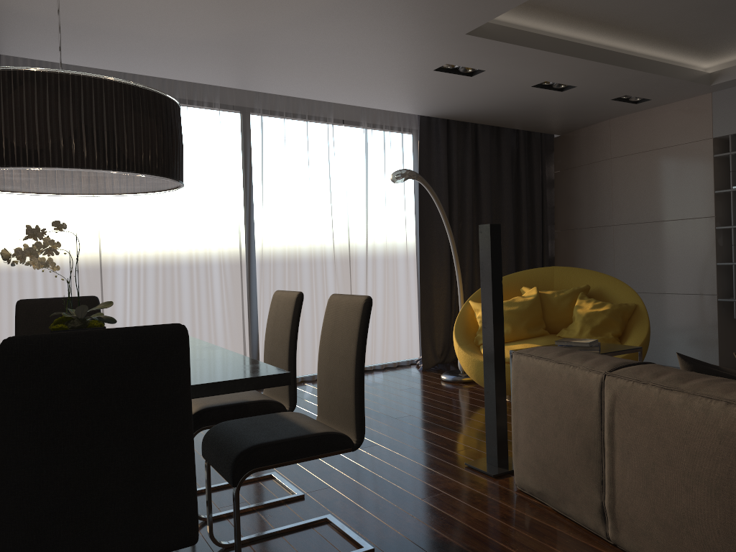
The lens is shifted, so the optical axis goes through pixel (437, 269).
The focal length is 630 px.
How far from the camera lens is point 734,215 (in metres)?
5.49

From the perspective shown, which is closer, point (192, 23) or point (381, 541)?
point (381, 541)

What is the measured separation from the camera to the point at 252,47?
13.3 feet

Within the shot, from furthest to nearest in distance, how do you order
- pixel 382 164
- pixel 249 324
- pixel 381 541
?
pixel 382 164
pixel 249 324
pixel 381 541

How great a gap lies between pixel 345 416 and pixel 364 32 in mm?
2480

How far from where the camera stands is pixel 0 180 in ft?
7.25

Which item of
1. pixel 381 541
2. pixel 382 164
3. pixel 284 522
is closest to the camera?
pixel 381 541

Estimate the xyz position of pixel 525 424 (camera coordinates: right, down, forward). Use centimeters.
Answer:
(39, 68, 279)

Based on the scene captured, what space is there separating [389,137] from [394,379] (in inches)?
96.8

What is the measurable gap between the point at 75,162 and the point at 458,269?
396 cm

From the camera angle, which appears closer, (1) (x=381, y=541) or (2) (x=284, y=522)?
(1) (x=381, y=541)

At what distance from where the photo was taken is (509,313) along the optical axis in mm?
4987

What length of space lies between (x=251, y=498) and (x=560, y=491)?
1.44 meters

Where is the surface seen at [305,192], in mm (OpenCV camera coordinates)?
(-1226, -711, 5858)

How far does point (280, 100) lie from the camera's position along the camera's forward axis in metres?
5.75

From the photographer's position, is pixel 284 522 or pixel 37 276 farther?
pixel 37 276

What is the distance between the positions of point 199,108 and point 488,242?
325 centimetres

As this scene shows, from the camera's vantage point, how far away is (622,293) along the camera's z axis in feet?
16.7

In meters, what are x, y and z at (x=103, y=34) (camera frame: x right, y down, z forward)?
(-1.99, -1.40, 3.76)

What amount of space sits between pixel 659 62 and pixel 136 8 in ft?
12.3

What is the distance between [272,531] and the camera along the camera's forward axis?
2563 millimetres

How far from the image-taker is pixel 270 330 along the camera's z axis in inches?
125

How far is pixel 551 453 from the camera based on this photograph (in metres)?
2.60
